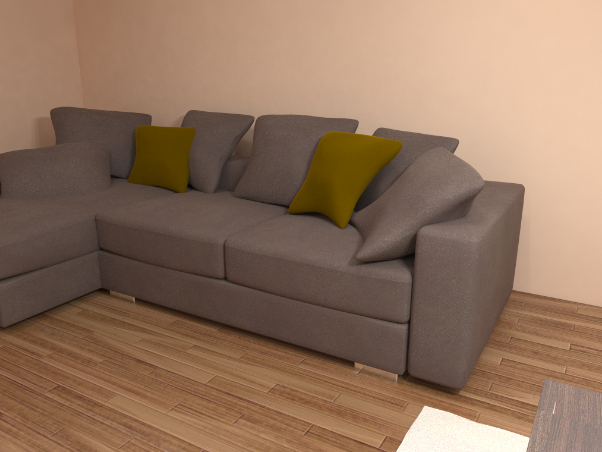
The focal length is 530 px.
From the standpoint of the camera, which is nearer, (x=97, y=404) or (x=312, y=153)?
(x=97, y=404)

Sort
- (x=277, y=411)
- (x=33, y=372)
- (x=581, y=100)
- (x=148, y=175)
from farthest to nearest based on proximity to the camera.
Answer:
(x=148, y=175) → (x=581, y=100) → (x=33, y=372) → (x=277, y=411)

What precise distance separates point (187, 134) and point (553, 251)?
2641 mm

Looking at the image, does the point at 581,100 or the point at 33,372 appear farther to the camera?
the point at 581,100

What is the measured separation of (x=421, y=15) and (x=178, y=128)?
74.5 inches

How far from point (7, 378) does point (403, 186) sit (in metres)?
2.06

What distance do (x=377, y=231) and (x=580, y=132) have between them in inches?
62.9

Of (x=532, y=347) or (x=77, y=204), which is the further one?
(x=77, y=204)

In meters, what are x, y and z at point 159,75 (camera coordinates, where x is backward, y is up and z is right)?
(-4.61, 1.31, -1.24)

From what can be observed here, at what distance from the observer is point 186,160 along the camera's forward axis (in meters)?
3.86

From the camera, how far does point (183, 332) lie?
292 cm

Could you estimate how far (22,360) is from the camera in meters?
2.63

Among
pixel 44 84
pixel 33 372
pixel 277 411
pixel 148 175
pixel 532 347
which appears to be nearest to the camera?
pixel 277 411

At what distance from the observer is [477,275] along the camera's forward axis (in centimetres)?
216

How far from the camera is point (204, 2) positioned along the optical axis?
4.19 m

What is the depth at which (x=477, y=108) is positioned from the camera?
334 cm

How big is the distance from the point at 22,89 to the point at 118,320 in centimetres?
274

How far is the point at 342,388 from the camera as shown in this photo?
7.89 ft

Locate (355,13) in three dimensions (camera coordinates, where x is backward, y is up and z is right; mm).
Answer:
(-3594, 1444, 369)

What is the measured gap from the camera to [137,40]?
4637 millimetres

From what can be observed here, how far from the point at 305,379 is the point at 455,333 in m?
0.73

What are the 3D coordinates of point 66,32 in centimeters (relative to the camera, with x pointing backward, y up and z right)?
(-492, 180, -219)

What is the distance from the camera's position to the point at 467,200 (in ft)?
7.30
